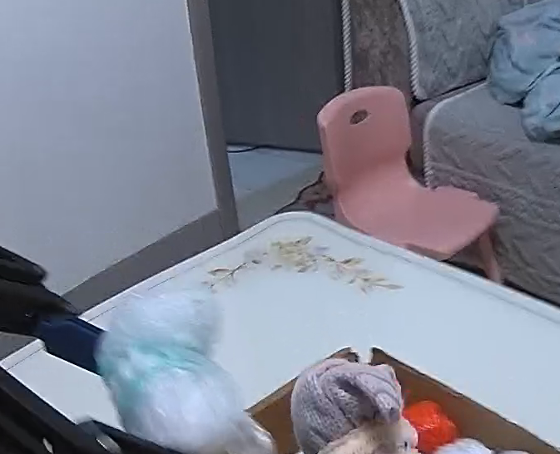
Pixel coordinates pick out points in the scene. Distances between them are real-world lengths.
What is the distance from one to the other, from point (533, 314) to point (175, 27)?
1106 mm

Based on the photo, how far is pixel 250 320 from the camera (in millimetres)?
459

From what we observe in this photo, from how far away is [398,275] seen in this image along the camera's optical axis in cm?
48.4

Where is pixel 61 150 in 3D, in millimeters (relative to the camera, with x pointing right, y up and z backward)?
(-442, 170, -1195)

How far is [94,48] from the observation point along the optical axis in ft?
3.912

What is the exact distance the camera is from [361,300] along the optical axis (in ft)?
1.507

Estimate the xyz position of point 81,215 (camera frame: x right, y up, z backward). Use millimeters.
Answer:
(-415, 37, -1246)

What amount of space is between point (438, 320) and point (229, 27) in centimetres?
171.1

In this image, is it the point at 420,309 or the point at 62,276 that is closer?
the point at 420,309

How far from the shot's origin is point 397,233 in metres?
1.002

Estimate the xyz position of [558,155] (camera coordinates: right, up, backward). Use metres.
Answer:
(0.442, 0.131, -0.928)

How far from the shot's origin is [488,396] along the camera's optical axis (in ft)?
1.146

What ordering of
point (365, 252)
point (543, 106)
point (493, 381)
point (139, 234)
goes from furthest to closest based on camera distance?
point (139, 234) → point (543, 106) → point (365, 252) → point (493, 381)

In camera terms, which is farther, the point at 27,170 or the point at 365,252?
the point at 27,170

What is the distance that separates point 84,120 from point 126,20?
22.4cm

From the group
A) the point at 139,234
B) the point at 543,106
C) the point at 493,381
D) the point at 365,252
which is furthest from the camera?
the point at 139,234

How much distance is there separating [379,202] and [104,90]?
23.93 inches

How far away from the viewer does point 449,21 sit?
3.968 ft

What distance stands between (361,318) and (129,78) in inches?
38.63

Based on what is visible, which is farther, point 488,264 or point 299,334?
point 488,264

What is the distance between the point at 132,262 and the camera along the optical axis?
4.387ft

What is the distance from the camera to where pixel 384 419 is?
0.424 feet

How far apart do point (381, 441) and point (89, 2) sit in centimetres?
122.6
